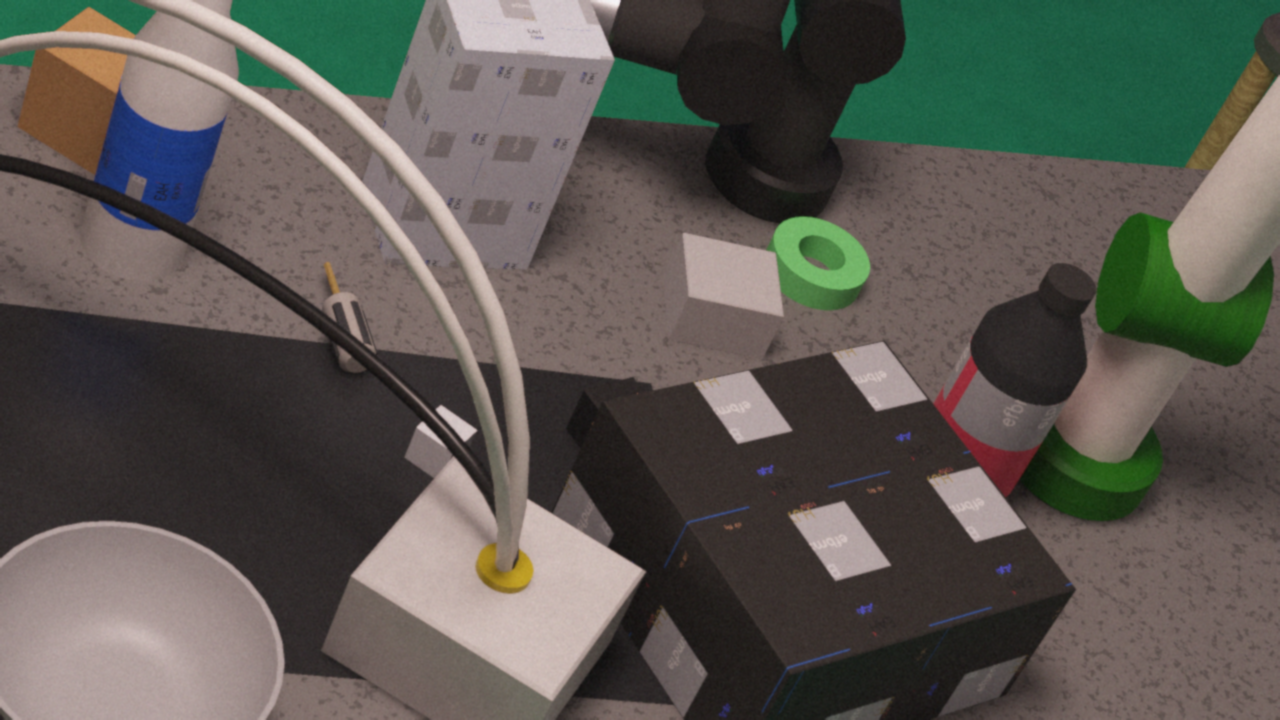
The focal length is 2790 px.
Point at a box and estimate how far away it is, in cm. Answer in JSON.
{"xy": [812, 544], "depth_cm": 146.7}
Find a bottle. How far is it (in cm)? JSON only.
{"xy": [1019, 373], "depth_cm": 158.9}
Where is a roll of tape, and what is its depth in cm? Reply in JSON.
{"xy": [825, 250], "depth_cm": 178.9}
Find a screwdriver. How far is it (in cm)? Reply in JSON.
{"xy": [348, 318], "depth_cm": 158.1}
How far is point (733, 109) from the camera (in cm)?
169.6
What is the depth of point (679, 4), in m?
1.683
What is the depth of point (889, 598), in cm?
145.8
